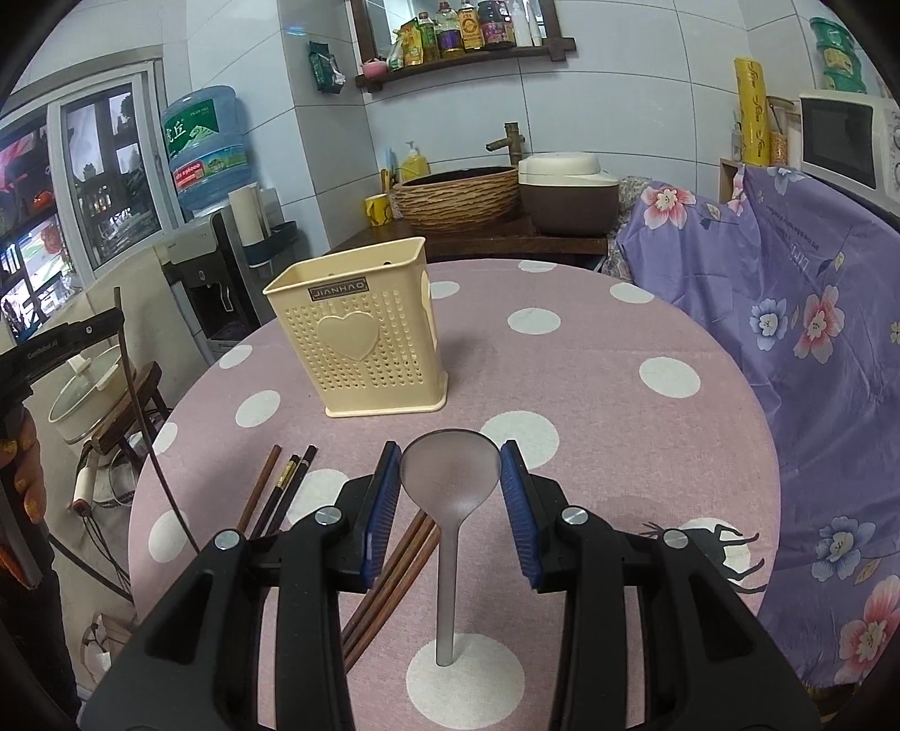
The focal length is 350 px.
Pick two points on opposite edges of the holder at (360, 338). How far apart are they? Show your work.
Real size ≈ 16.6 cm
Edge pixels: (341, 252), (368, 415)
Apparent size = √((368 - 341)² + (415 - 252)²) = 165 px
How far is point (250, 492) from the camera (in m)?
0.28
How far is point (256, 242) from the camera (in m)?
0.80
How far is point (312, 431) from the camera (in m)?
0.34
